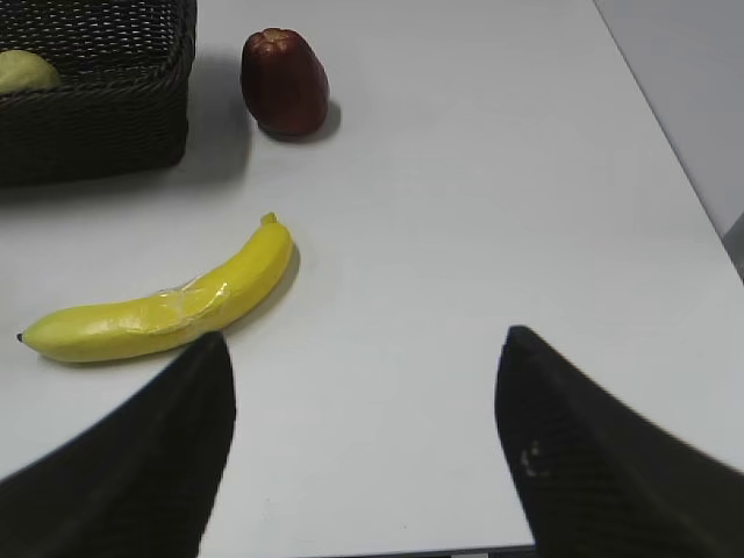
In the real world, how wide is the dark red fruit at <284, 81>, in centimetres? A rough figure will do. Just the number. 8
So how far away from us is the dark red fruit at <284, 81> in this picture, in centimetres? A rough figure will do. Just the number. 48
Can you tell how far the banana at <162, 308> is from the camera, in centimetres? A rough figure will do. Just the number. 37
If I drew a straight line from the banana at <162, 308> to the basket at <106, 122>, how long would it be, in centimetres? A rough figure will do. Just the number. 16
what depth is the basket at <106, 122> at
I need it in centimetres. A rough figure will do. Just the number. 43
